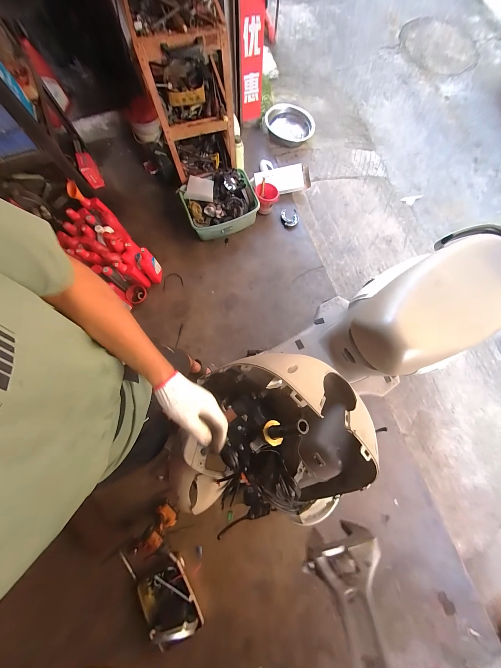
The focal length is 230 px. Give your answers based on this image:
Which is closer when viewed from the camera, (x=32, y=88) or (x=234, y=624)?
(x=234, y=624)

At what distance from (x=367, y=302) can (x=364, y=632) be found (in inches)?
31.16

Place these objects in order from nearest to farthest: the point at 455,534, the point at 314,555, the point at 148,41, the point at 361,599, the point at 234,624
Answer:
the point at 361,599 → the point at 314,555 → the point at 148,41 → the point at 234,624 → the point at 455,534

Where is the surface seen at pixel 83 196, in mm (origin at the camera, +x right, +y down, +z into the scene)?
(-989, -815, 1394)

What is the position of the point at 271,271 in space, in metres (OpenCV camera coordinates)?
(0.132, -0.399, 1.506)

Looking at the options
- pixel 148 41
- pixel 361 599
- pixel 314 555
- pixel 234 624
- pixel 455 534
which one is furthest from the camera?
pixel 455 534

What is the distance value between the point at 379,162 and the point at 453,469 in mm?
2339

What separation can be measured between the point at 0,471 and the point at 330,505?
858 millimetres

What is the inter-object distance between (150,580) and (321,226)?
2.316m

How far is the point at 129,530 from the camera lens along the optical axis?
1222mm

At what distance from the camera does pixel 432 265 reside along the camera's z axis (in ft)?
2.468

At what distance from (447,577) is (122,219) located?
9.380ft

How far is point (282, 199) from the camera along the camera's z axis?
158.8 cm

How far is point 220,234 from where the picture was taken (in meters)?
1.522

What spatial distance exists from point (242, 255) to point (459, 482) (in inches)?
74.94

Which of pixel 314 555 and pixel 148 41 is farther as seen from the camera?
pixel 148 41

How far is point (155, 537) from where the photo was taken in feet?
3.353

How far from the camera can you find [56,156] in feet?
3.868

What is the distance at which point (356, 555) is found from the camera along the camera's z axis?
0.312 m

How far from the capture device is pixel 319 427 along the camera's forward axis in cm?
50.4

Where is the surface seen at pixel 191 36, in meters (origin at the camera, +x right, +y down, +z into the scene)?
(-0.219, -1.109, 0.876)

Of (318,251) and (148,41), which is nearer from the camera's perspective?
(148,41)

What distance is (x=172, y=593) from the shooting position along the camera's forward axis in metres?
1.200
